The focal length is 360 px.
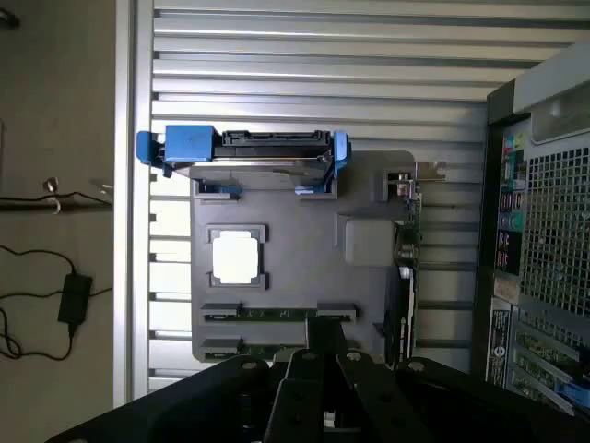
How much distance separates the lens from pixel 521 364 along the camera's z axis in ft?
1.049

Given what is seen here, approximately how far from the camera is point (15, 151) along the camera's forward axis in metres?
1.229

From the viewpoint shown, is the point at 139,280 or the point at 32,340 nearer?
the point at 139,280

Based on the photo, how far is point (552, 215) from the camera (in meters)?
0.265

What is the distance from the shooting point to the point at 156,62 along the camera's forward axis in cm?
36.0

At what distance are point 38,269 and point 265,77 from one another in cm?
125.4

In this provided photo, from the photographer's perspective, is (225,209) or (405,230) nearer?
(405,230)

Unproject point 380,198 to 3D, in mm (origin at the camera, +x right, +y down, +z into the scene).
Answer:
(78, -24, 330)

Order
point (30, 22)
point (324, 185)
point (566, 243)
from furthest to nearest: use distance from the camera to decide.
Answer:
point (30, 22) → point (324, 185) → point (566, 243)

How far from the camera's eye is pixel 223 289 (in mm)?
346

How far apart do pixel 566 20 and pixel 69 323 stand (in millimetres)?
1456

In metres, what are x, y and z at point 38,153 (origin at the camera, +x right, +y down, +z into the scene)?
(-0.874, -0.246, 1.225)

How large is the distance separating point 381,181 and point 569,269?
0.154 meters

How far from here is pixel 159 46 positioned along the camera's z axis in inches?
14.15

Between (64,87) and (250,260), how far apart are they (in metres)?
1.246

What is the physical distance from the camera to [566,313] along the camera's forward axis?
24.6 centimetres

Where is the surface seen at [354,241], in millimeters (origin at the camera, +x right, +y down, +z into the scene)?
(35, 9, 214)

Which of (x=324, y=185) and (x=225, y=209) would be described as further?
(x=225, y=209)

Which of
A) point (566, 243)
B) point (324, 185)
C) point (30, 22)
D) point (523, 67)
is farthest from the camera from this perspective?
point (30, 22)

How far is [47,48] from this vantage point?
1214 millimetres

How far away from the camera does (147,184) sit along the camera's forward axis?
0.362m

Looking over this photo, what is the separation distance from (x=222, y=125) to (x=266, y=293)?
0.171 metres

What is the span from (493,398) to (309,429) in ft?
0.155
